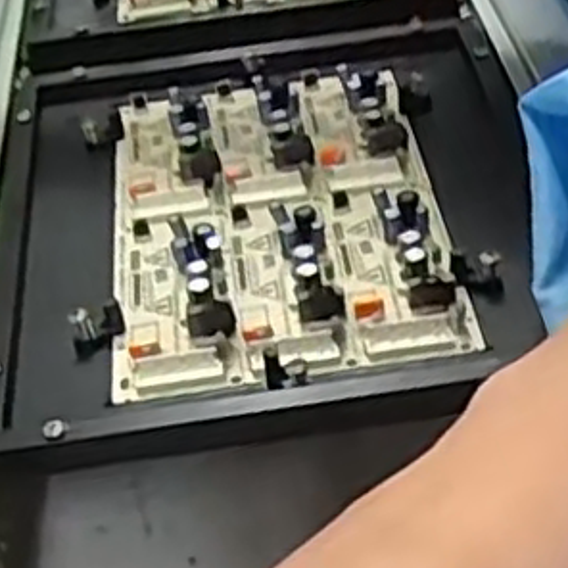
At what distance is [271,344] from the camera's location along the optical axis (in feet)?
1.37

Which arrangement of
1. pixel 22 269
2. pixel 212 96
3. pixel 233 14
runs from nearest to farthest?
1. pixel 22 269
2. pixel 212 96
3. pixel 233 14

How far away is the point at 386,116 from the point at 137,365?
0.19m

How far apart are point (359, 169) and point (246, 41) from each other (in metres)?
0.13

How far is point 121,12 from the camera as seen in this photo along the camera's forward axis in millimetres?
650

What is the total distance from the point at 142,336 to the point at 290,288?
0.06 m

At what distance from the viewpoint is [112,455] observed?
0.40m

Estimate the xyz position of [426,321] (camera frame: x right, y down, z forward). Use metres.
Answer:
(0.052, 0.014, 0.419)

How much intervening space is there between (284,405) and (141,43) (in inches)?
10.97

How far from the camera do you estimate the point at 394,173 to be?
0.50m

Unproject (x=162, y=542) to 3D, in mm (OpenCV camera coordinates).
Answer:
(-54, 113, 501)

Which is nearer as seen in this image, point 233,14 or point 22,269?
point 22,269

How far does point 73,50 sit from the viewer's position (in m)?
0.60

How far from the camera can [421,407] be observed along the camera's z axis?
398 millimetres

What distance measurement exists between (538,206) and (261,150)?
0.17 meters

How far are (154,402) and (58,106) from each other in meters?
0.22

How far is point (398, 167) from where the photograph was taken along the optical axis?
50.1 cm

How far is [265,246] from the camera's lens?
1.567 ft

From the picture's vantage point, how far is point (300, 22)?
0.61 metres

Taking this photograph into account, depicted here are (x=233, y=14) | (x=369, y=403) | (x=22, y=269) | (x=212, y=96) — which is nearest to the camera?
(x=369, y=403)

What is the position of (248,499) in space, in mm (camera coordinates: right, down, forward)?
(-16, 97, 513)

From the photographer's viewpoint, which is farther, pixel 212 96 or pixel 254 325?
pixel 212 96

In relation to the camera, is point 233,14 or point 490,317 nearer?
point 490,317
